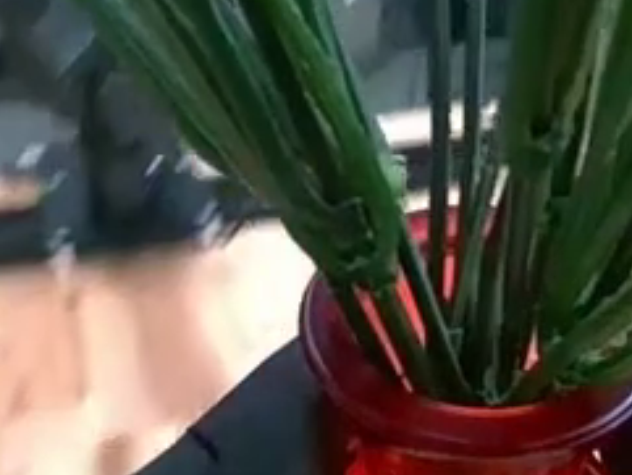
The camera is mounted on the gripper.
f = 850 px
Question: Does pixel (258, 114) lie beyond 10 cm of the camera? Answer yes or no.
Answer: no

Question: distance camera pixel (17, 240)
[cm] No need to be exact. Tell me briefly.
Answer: 66 cm.

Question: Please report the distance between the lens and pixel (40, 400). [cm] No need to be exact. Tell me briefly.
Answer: Looks like 51 cm.

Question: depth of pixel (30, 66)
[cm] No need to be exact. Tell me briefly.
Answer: Looks like 59 cm.

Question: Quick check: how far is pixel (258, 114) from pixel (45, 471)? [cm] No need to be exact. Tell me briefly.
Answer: That's roughly 42 cm.

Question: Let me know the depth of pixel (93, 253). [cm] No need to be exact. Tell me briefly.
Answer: 67 cm from the camera.

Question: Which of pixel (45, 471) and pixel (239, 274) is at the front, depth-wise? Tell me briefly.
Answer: Pretty sure it's pixel (45, 471).

